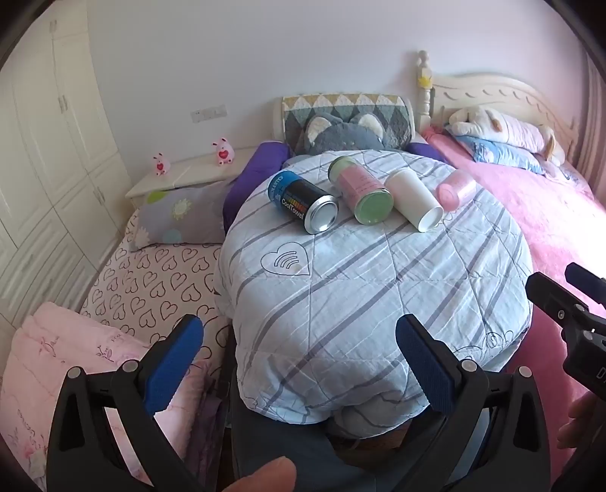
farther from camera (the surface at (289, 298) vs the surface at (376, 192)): surface at (376, 192)
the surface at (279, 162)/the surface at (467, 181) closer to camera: surface at (467, 181)
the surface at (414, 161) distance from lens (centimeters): 51.3
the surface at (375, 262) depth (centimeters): 29.8
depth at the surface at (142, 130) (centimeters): 130.9
